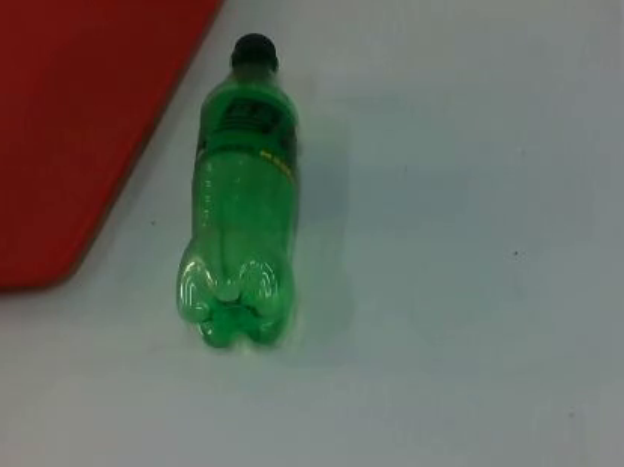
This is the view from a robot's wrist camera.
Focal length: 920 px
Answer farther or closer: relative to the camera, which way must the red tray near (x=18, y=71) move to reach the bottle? closer
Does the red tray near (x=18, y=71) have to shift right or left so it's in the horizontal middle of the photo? right
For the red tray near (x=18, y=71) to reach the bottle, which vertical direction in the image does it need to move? down
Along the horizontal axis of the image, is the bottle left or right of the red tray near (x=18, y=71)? right
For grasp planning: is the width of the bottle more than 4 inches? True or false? False.
